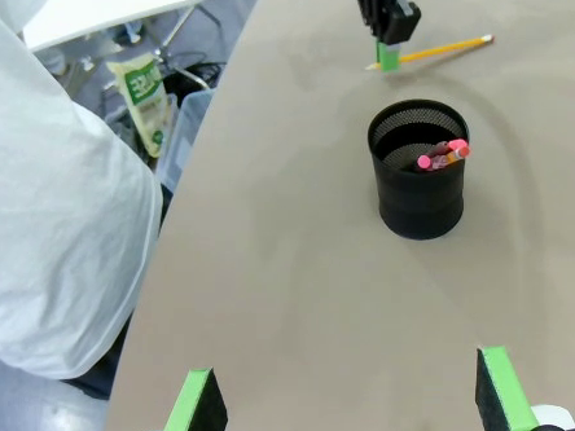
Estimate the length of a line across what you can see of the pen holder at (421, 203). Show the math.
Real size ≈ 12.5 cm
Opposite edges: (418, 100), (418, 238)
Apparent size = 238 - 100 = 138 px
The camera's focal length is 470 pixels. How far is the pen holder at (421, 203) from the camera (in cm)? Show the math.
Depth = focal length * real size / apparent size = 470 * 12.5 / 138 = 42.6 cm
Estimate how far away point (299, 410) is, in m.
0.372
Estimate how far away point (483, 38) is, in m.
0.558
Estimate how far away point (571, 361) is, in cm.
35.1
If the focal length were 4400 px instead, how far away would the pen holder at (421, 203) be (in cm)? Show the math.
Depth = focal length * real size / apparent size = 4400 * 12.5 / 138 = 398.6 cm
